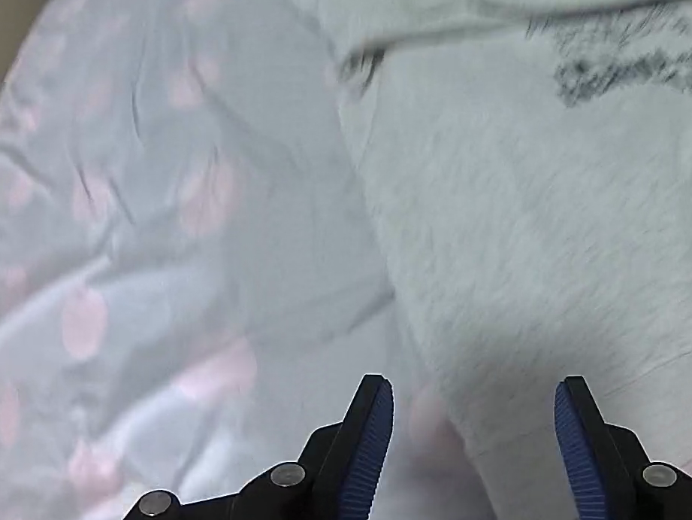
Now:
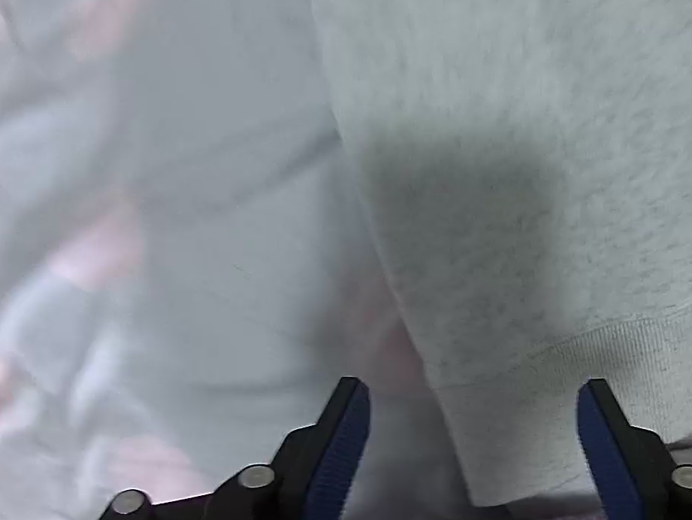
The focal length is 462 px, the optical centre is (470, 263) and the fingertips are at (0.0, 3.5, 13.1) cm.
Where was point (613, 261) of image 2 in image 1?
[589, 352]
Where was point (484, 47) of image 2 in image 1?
[483, 223]
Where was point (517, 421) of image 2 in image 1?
[534, 475]
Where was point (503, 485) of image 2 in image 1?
out of view
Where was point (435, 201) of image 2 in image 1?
[461, 328]
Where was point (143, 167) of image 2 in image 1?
[252, 317]
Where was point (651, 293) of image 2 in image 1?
[616, 369]
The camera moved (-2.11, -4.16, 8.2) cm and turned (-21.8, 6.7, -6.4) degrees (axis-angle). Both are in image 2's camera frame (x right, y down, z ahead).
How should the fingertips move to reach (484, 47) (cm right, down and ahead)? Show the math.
Same point in image 1: (483, 223)
Lens distortion: significant, but it mostly cancels in the depth
Without the rotation = (483, 223) rotated by (21.8, -6.7, 6.4) degrees = (442, 29)
Shift in x = 442 - 484 = -42 px
Pixels from centre = 442 - 470 = -28 px
Depth = (focal length * move right - pixels from centre * move ahead) / shift = (462 * (-2.11) - (-28) * 8.2) / (-42) = (-974.82 - (-229.6)) / (-42) = -745.22 / (-42) = 17.7 cm
Right of the camera: about 0.6 cm
Down from the camera: about -8.9 cm
Offset = (right, down, depth) - fingertips = (0.6, -8.9, 17.7) - (0.0, 3.5, 13.1) = (0.6, -12.4, 4.6) cm
Between the fingers? no
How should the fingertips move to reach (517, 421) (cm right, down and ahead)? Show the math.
Same point in image 1: (534, 475)
Lens distortion: too large to triangulate
Estimated depth: about 18.9 cm
Right of the camera: about 2.0 cm
Down from the camera: about 6.8 cm
Offset = (right, down, depth) - fingertips = (2.0, 6.8, 18.9) - (0.0, 3.5, 13.1) = (2.0, 3.3, 5.8) cm
Between the fingers? no
